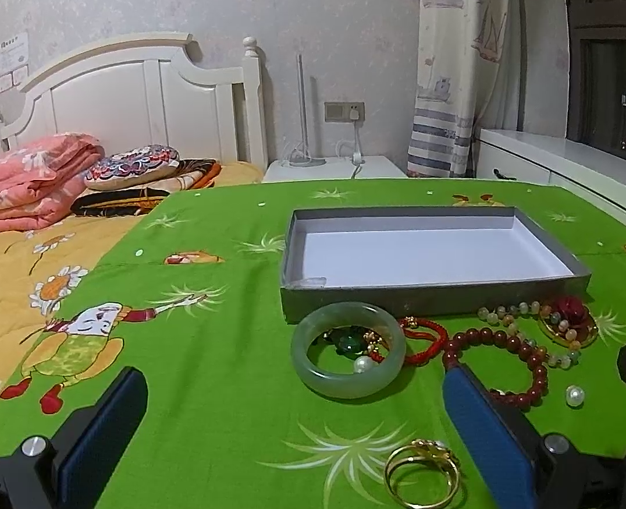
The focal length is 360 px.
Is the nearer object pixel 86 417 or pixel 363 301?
pixel 86 417

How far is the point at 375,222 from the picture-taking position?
42.4cm

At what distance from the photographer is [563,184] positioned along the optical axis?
63.2 centimetres

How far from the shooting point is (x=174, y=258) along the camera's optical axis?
0.389 m

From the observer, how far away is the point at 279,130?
1513 millimetres

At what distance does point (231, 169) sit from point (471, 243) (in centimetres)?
118.7

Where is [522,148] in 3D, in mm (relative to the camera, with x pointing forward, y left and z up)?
(782, -538, 276)

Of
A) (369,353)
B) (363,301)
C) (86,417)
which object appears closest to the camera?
(86,417)

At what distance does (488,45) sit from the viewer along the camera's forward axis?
0.866 metres

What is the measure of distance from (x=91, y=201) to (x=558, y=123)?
1707 mm

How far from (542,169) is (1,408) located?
0.998m

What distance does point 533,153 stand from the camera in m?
0.733

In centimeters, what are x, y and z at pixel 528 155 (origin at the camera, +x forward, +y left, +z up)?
(76.1, -54.2, 25.1)

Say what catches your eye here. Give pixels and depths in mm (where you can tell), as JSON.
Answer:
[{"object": "dark red bead bracelet", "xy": [502, 340]}, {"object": "loose pearl", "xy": [575, 397], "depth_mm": 178}, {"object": "red cord bracelet", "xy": [426, 332]}, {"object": "green cloth", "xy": [210, 364], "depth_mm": 245}, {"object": "pale jade bangle", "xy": [347, 349]}, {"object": "shallow grey box", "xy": [431, 288], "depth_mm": 266}]

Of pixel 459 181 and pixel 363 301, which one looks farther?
pixel 459 181

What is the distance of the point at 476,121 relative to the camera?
1006 millimetres

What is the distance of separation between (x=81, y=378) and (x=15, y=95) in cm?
205.0

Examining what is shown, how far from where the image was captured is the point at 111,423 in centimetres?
7.8
